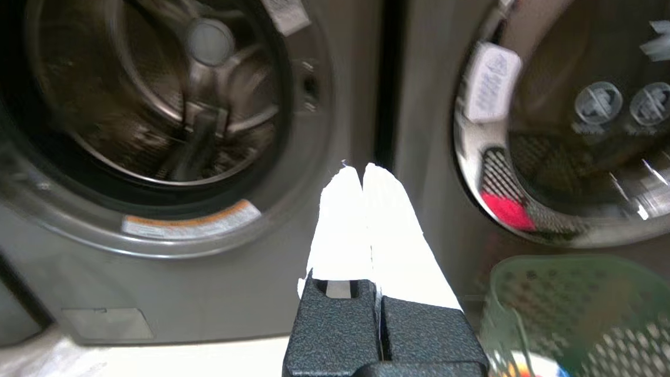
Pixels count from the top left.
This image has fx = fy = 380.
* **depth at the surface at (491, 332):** 23.2in
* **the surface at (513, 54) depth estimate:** 18.6in
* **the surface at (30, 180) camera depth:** 23.4in
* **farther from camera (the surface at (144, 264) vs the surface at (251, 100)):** the surface at (251, 100)
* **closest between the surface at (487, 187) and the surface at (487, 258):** the surface at (487, 187)
